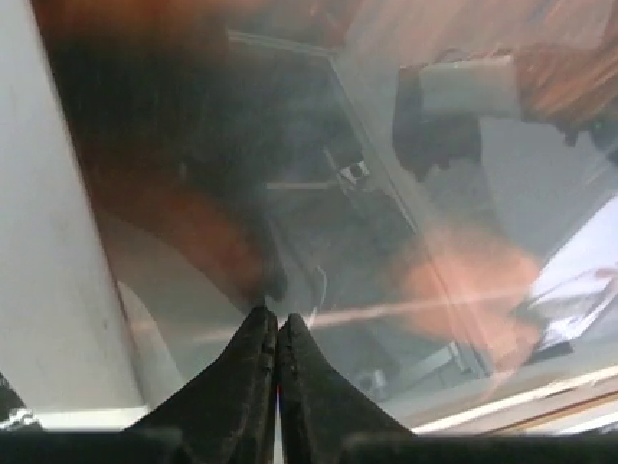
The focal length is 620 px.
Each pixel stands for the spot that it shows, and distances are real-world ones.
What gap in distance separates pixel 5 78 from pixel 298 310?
0.10m

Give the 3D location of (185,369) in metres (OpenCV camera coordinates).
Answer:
(-0.033, 0.037, 0.164)

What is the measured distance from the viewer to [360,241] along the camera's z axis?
14.4cm

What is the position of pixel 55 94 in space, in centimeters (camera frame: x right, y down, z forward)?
(-3.3, -1.8, 8.1)

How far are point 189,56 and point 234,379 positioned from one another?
4.9cm

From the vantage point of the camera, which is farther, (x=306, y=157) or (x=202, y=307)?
(x=202, y=307)

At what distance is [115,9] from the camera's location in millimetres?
79

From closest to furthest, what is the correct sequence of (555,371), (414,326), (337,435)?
1. (337,435)
2. (414,326)
3. (555,371)

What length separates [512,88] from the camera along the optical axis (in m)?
0.12

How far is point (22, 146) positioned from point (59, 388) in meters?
0.07

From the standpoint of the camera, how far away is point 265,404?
8.6cm

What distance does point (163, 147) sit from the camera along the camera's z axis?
0.10m

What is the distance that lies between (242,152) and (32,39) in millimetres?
42

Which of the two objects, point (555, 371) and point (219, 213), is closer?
point (219, 213)

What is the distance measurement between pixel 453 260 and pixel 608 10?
0.07 metres

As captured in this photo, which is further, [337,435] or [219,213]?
[219,213]

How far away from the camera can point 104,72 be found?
86 mm

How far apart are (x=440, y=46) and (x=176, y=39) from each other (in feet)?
0.14

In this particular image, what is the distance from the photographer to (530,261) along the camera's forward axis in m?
0.18

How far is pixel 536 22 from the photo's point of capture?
108 millimetres

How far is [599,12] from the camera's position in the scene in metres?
0.11

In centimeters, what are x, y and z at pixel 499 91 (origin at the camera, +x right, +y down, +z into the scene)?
(3.6, -2.6, 11.9)

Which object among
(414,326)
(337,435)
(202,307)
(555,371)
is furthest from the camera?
(555,371)
